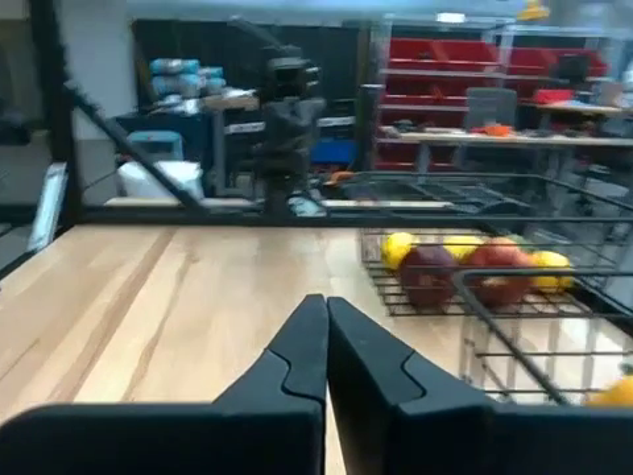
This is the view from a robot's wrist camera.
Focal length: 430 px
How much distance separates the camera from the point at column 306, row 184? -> 29.7 in.
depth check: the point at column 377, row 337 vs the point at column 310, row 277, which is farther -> The point at column 310, row 277.
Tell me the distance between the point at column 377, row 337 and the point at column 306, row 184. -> 26.9 in.
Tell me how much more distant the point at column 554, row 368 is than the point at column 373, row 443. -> 13.4 in.
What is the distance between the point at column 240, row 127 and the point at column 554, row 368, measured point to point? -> 17.6 in.
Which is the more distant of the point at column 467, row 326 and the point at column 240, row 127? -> The point at column 240, row 127.
